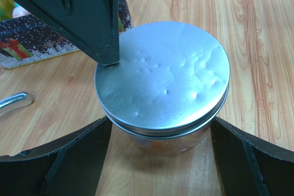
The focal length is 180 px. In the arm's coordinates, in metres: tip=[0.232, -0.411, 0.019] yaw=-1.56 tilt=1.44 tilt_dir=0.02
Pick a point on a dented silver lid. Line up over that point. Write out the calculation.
Dented silver lid: pixel (165, 73)
Where the gripper would land: (161, 122)
Gap right in the image ≈ 0.010 m
Gap up in the image ≈ 0.002 m
Image right, in the arm's axes = (cos(yaw), sin(yaw)) = (cos(-1.56), sin(-1.56)) = (0.011, -1.000)
Image up, in the arm's axes = (-sin(yaw), cos(yaw)) = (1.000, 0.011)
Move = gap right * image right + gap up * image up = 0.010 * (0.011, -1.000) + 0.002 * (1.000, 0.011) = (0.002, -0.010) m
Goal = tip + move = (0.232, -0.411) + (0.002, -0.010) = (0.234, -0.421) m
Length of the move = sqrt(0.002^2 + (-0.010)^2) = 0.010 m
Lined up to begin with (within 0.02 m)? 0.010 < 0.02, so yes
